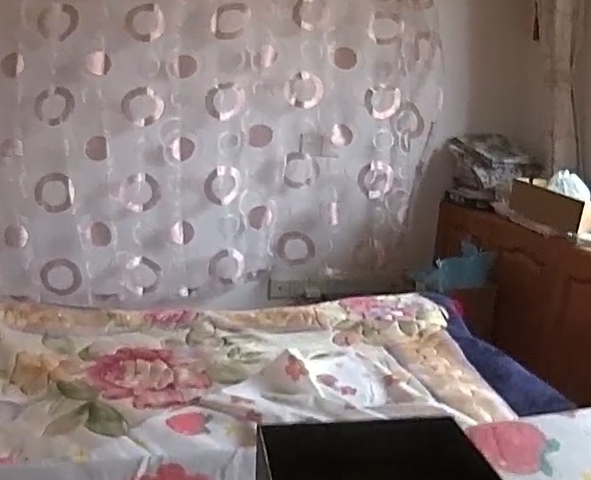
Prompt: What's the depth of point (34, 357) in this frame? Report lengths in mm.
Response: 1030 mm.

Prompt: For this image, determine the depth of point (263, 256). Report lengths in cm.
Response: 218.5 cm.

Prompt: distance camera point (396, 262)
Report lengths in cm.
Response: 232.0 cm.

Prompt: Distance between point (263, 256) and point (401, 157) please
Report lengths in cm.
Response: 71.0 cm.

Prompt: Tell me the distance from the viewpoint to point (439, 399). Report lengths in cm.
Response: 100.9 cm.

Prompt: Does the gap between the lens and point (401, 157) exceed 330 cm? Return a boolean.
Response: False

